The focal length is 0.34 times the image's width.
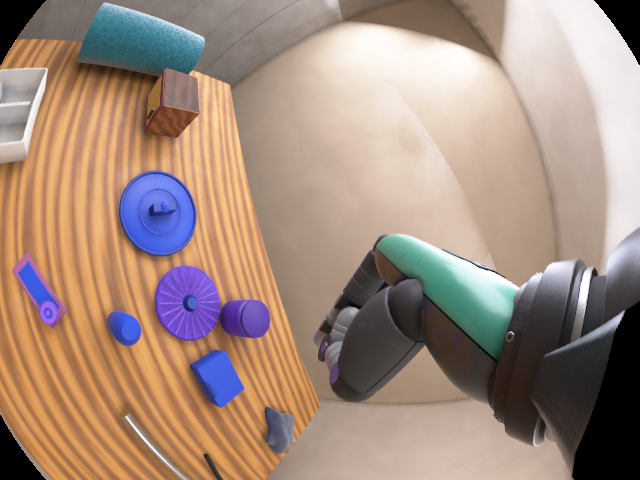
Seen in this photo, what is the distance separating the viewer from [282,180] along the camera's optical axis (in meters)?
1.624

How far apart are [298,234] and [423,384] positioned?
5.223 feet

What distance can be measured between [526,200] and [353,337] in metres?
1.507

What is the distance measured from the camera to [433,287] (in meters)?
0.079

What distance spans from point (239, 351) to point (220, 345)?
9.0 centimetres

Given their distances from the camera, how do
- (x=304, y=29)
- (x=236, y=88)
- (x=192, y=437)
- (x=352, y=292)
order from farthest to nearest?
(x=236, y=88) → (x=304, y=29) → (x=192, y=437) → (x=352, y=292)

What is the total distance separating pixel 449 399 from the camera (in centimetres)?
127.8

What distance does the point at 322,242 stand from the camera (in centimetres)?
156.1

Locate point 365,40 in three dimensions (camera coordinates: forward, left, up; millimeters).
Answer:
(1127, -337, 1478)

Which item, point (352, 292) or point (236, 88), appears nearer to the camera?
point (352, 292)

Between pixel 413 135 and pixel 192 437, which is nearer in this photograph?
pixel 192 437

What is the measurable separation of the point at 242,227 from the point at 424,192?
1.035 meters

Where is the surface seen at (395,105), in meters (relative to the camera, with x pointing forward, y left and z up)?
(1.169, -0.484, 0.862)

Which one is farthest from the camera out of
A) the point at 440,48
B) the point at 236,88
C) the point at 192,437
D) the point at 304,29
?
the point at 236,88

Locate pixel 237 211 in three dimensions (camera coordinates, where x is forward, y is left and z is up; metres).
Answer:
(0.870, 0.345, 0.119)

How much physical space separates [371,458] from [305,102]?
2705mm

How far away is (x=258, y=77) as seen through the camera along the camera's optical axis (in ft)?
5.145

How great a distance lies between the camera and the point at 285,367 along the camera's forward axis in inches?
34.95

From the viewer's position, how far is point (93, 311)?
31.7 centimetres

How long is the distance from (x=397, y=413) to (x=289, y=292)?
4.761ft

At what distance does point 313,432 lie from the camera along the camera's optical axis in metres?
1.407

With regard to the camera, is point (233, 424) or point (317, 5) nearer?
point (233, 424)

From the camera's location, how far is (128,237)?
0.443m
